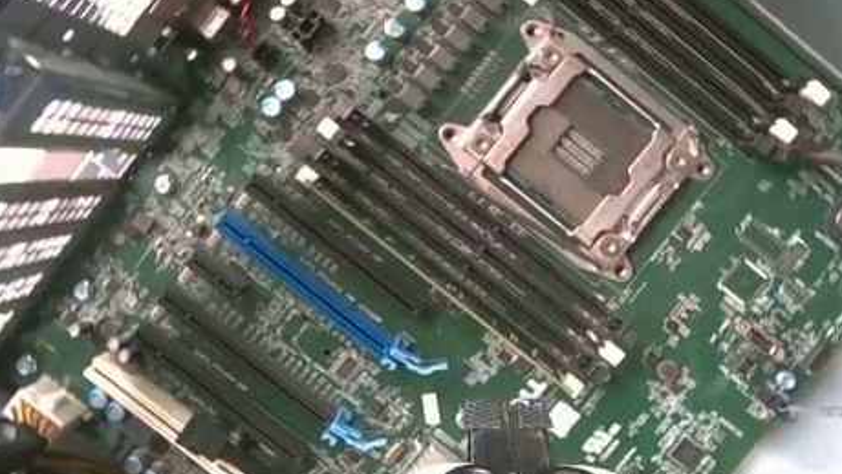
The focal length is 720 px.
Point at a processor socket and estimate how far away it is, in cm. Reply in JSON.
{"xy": [573, 149], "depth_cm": 30.7}
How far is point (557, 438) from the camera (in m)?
0.31
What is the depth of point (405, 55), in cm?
30.6
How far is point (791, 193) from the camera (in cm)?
31.1
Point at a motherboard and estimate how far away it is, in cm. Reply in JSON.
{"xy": [471, 161], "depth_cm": 30.7}
